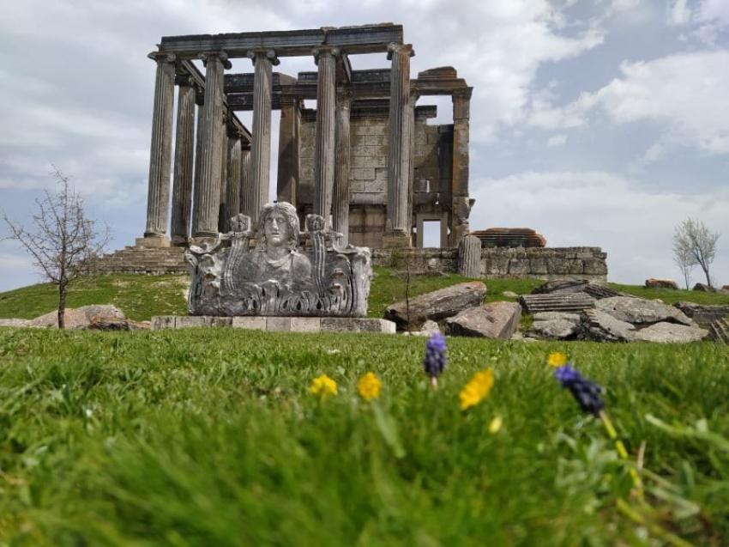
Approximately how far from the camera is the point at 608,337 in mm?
12711

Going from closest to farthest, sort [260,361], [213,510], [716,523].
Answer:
[213,510]
[716,523]
[260,361]

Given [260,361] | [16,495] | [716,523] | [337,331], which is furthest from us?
[337,331]

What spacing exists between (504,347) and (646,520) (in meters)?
5.88

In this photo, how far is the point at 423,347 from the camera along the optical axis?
22.5 ft

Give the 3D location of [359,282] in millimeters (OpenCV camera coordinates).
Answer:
(-112, 204, 13492)

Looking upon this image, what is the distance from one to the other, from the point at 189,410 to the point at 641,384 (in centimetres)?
197

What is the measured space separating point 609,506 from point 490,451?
0.34 m

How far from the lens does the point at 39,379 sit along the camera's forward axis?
3.10 meters

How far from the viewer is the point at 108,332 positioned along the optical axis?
932cm

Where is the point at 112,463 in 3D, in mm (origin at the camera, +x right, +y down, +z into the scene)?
(-669, 503, 1505)

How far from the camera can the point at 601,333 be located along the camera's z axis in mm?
12914

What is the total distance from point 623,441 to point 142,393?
98.1 inches

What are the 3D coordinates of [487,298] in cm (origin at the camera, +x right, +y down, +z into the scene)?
(423, 85, 1947)

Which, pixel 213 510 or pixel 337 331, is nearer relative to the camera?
pixel 213 510

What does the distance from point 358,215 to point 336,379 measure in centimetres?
3637

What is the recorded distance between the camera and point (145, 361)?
4828 mm

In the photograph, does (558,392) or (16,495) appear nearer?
(16,495)

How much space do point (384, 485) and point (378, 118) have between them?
133ft

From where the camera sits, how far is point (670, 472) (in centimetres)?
178

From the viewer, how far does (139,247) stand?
28.8 meters

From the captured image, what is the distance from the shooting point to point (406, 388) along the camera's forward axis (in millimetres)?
2443
